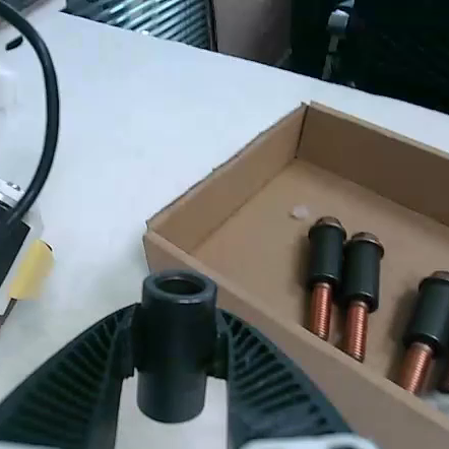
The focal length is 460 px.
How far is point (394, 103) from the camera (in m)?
0.395
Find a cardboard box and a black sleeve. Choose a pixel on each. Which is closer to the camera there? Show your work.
Cardboard box: at (220, 202), depth ≈ 28.2 cm
Black sleeve: at (176, 344), depth ≈ 11.5 cm
Comparison: 11.5 < 28.2
Closer to the camera: black sleeve
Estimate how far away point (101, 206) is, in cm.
32.0
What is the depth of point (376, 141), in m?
0.291
